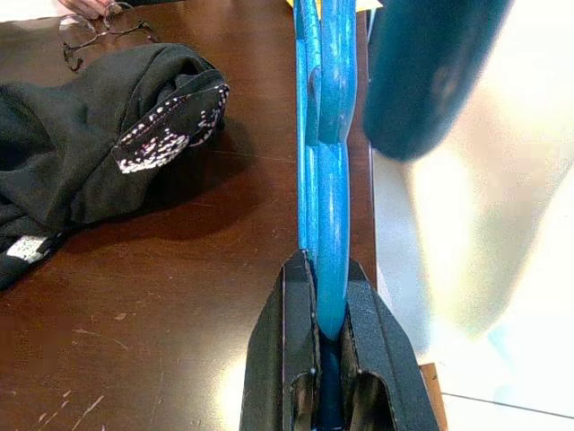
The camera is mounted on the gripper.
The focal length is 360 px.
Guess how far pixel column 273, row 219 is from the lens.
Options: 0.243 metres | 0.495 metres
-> 0.243 metres
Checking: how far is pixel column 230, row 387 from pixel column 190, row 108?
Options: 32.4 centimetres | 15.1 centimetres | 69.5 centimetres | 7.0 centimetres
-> 15.1 centimetres
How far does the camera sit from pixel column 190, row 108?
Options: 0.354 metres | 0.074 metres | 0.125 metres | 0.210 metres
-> 0.210 metres
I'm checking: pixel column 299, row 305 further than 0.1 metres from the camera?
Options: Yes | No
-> No
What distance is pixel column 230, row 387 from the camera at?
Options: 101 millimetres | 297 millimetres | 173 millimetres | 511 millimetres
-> 173 millimetres
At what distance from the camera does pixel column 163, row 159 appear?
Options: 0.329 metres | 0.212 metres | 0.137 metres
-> 0.212 metres
